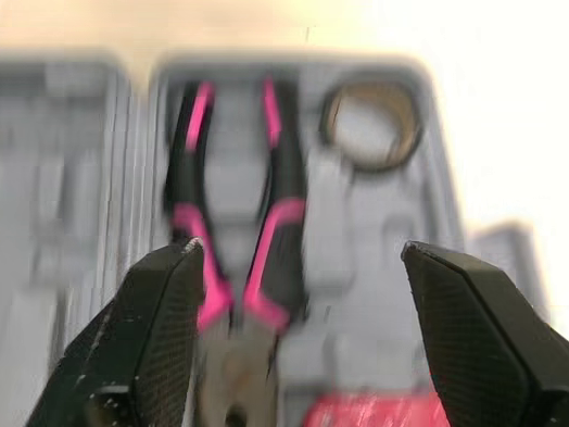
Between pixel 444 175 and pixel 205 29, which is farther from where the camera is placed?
pixel 205 29

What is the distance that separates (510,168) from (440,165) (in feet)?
0.127

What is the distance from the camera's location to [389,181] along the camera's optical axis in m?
0.164

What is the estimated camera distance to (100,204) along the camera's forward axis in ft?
0.470

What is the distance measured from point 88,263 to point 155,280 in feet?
0.278

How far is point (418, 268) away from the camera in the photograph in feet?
0.312

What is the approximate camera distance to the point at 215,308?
0.140 metres

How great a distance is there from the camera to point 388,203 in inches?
6.35

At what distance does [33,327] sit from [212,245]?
6.5cm

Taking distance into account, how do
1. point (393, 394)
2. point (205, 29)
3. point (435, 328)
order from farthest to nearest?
point (205, 29) → point (393, 394) → point (435, 328)

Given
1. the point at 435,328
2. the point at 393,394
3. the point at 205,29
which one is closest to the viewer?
the point at 435,328

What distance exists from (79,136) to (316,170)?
0.300 ft

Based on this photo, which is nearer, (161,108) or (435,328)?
(435,328)

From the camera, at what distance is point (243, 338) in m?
0.138

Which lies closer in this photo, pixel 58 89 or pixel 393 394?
pixel 393 394

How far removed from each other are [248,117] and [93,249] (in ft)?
0.249

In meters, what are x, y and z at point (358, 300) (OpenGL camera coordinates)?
(0.026, -0.030, -0.148)

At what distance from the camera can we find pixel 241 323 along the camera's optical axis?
14.0 centimetres

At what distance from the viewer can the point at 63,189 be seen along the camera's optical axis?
15.6 centimetres

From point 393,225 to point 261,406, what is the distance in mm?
78

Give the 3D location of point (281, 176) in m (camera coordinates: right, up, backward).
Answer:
(-0.001, 0.013, -0.152)

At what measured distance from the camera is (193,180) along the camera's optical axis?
152 mm

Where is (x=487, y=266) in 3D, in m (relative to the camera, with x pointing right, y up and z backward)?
(0.037, -0.010, -0.078)
